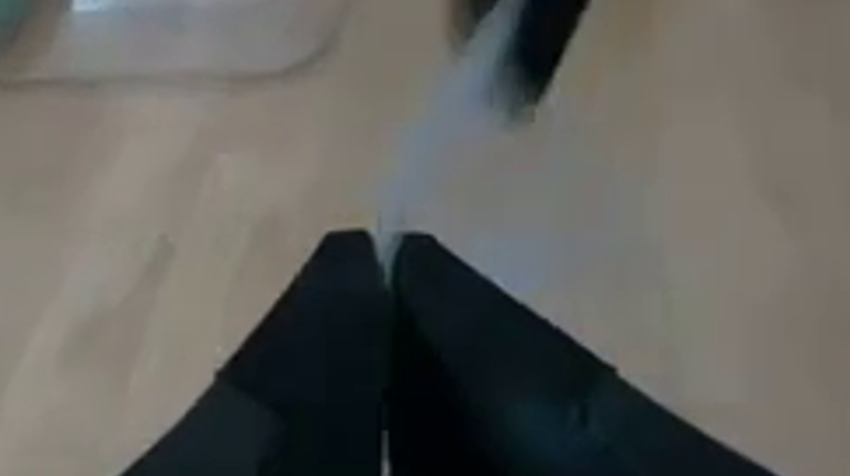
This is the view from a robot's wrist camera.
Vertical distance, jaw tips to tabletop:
21 cm
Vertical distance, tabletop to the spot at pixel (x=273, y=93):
0 cm
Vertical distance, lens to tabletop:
29 cm
